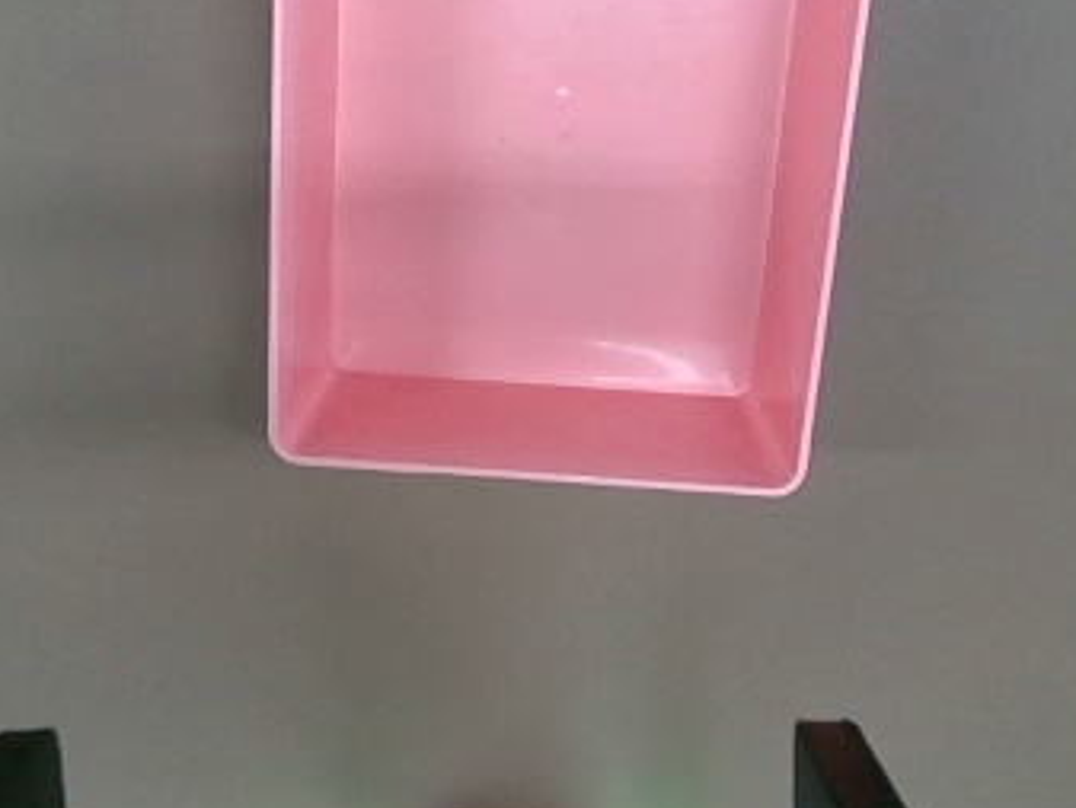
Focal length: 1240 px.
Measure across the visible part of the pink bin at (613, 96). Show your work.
Actual span ≈ 24.3 cm
Edges: (276, 75), (849, 111)
Span in the image = √((849 − 276)² + (111 − 75)²) = 574 px
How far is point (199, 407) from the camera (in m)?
0.657
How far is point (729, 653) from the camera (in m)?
0.686
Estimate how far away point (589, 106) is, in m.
0.607
